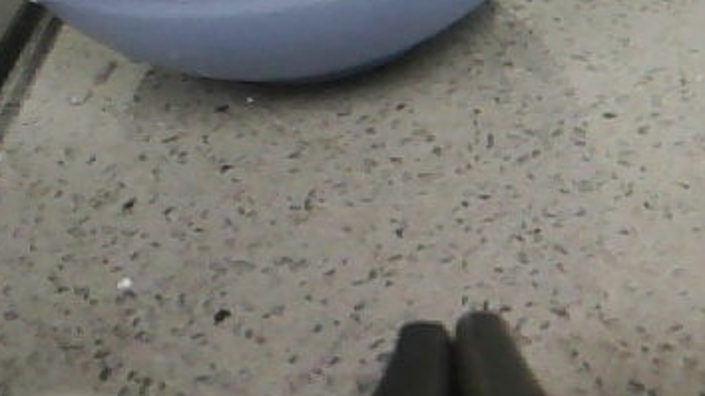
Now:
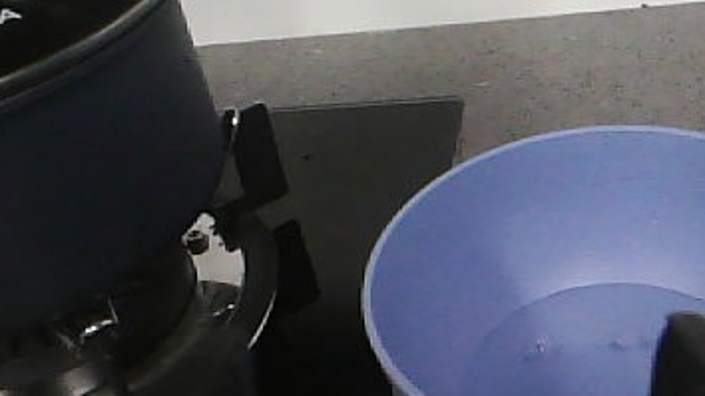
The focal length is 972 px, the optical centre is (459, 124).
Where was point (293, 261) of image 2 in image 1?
out of view
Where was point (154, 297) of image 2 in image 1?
out of view
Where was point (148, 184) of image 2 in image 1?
out of view
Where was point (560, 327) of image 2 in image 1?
out of view
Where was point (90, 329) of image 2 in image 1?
out of view
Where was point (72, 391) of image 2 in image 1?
out of view
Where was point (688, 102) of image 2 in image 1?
out of view
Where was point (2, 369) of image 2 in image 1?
out of view
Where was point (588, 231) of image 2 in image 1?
out of view
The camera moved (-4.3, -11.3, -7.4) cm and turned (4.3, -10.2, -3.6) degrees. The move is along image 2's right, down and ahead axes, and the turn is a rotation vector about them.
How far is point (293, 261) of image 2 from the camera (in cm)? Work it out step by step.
In image 1: out of view, so can't triangulate
Estimated depth ≈ 43.1 cm
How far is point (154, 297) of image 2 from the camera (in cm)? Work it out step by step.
In image 1: out of view, so can't triangulate
Estimated depth ≈ 37.4 cm
